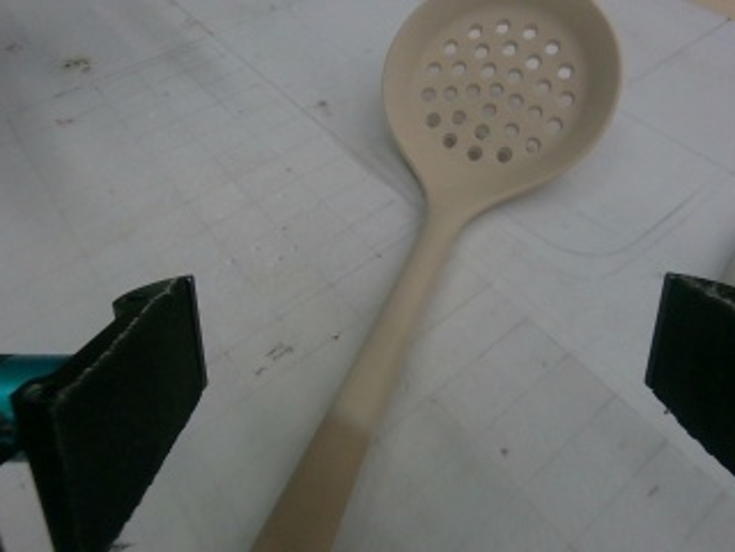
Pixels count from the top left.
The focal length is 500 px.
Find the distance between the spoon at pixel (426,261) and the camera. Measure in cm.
19.8 cm.

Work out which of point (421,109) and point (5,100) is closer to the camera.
Point (421,109).

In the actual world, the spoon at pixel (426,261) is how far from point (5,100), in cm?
25.6 cm.

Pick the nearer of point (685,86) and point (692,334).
Point (692,334).

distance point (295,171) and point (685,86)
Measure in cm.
21.4 cm.

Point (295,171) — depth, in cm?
23.5 cm.

